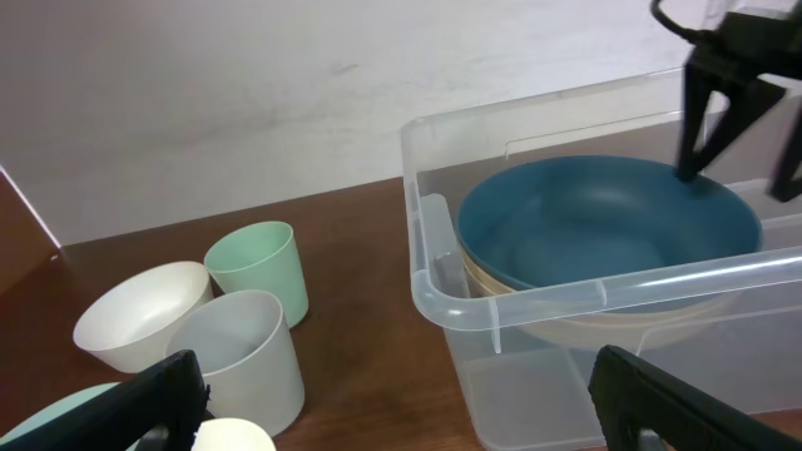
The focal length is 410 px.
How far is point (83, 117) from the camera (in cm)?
55.4
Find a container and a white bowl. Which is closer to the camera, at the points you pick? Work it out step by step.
Container: pixel (528, 337), depth ≈ 17.6 cm
White bowl: pixel (127, 326), depth ≈ 39.8 cm
Comparison: 17.6 < 39.8
Closer to the camera: container
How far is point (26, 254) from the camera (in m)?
0.591
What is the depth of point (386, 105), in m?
0.573
